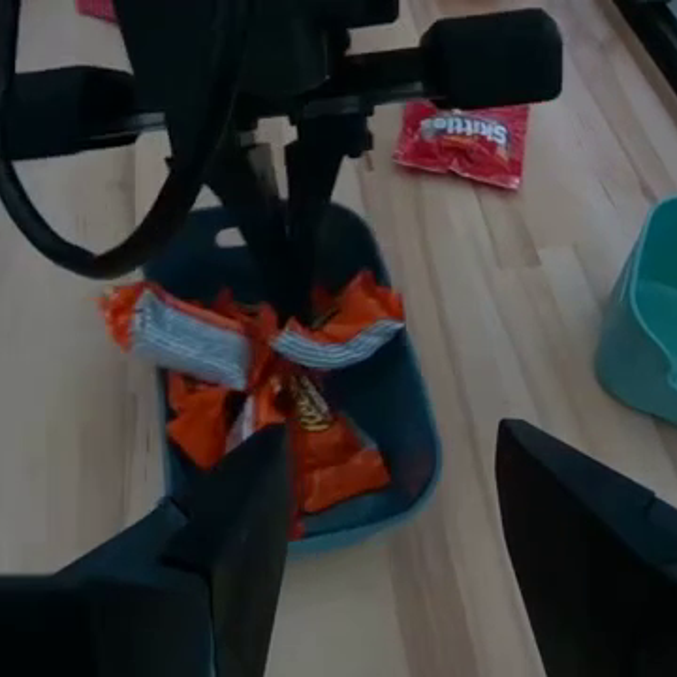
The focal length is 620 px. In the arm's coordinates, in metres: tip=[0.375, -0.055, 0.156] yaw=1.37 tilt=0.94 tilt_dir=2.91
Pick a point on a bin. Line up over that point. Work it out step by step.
Bin: pixel (401, 407)
Where the gripper would land: (328, 613)
Gap right in the image ≈ 0.028 m
Gap up in the image ≈ 0.071 m
Image right, in the arm's axes = (cos(yaw), sin(yaw)) = (cos(1.37), sin(1.37)) = (0.199, 0.980)
Image up, in the arm's axes = (-sin(yaw), cos(yaw)) = (-0.980, 0.199)
Move = gap right × image right + gap up × image up = 0.028 × (0.199, 0.980) + 0.071 × (-0.980, 0.199) = (-0.064, 0.042) m
Target = tip + move = (0.375, -0.055) + (-0.064, 0.042) = (0.311, -0.013) m
Distance to move = √((-0.064)² + 0.042²) = 0.077 m
Lined up before moving (within 0.02 m)? 0.077 ≥ 0.02, so no
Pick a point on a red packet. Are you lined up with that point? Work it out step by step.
Red packet: pixel (469, 140)
Where the gripper would land: (328, 613)
Gap right in the image ≈ 0.089 m
Gap up in the image ≈ 0.274 m
Image right, in the arm's axes = (cos(yaw), sin(yaw)) = (cos(1.37), sin(1.37)) = (0.199, 0.980)
Image up, in the arm's axes = (-sin(yaw), cos(yaw)) = (-0.980, 0.199)
Move = gap right × image right + gap up × image up = 0.089 × (0.199, 0.980) + 0.274 × (-0.980, 0.199) = (-0.251, 0.142) m
Target = tip + move = (0.375, -0.055) + (-0.251, 0.142) = (0.124, 0.087) m
Distance to move = √((-0.251)² + 0.142²) = 0.288 m
Lined up (within 0.02 m)? 0.288 ≥ 0.02, so no
